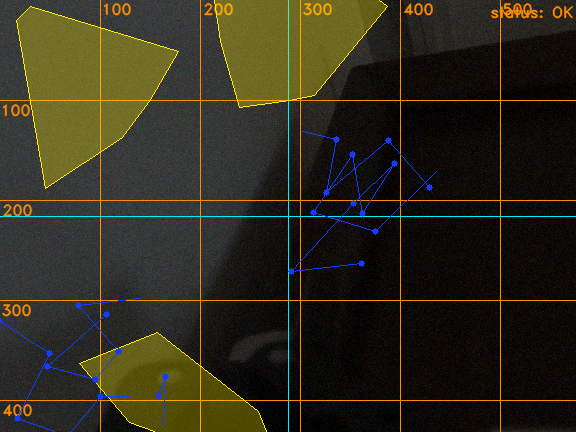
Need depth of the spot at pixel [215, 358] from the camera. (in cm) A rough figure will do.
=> approximately 27 cm
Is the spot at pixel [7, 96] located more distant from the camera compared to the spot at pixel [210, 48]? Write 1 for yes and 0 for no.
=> 0
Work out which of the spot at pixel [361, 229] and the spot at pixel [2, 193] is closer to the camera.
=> the spot at pixel [2, 193]
